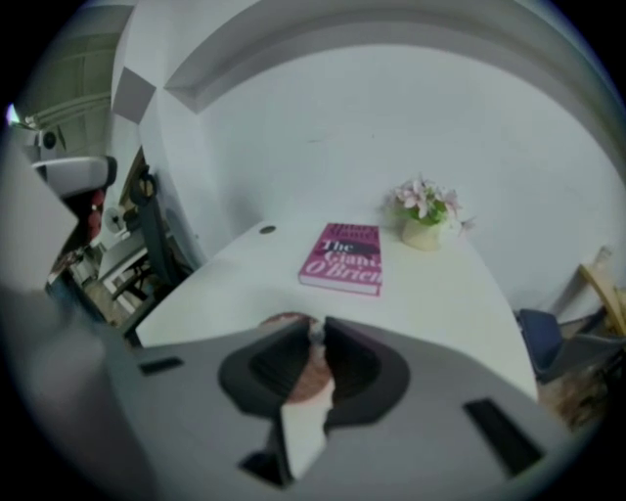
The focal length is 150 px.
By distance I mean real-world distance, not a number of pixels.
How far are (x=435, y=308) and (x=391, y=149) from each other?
41.7cm

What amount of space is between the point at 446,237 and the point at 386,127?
0.392 meters

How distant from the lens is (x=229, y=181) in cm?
61.6

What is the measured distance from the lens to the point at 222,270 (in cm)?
37.7

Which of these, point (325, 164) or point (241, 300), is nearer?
point (241, 300)

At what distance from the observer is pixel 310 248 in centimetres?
42.6

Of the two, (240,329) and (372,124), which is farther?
(372,124)

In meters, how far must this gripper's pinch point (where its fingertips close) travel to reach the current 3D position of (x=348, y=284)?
0.181

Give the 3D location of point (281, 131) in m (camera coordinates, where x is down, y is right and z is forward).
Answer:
(-0.396, -0.117, 0.421)

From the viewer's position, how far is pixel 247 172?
55.5 cm

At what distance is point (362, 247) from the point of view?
1.153 feet

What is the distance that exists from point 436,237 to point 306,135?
49.1 cm

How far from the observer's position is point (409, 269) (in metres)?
0.314

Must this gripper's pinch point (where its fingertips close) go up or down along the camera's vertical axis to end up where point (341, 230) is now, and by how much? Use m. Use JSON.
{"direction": "up", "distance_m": 0.103}

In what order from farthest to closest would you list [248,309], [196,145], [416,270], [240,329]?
[196,145]
[416,270]
[248,309]
[240,329]

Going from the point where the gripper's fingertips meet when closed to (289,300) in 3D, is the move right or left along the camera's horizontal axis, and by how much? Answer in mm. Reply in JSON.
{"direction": "left", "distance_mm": 45}

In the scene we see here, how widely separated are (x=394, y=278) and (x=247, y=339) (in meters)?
0.316

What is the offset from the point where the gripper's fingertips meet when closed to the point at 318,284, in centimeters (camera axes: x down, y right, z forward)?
(2.3, 1.3, 19.2)

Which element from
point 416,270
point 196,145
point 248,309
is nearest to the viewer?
point 248,309

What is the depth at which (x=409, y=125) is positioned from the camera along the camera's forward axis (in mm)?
293

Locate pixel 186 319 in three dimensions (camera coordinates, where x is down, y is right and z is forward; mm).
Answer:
(160, -285, 245)

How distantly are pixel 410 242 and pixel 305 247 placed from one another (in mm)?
305

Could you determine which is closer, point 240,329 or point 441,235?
point 240,329

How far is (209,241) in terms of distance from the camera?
0.688 meters

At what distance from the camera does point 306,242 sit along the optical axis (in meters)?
0.456

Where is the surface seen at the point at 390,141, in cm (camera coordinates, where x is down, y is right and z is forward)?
(-30.0, 21.3, 33.7)

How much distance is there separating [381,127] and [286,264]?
0.464m
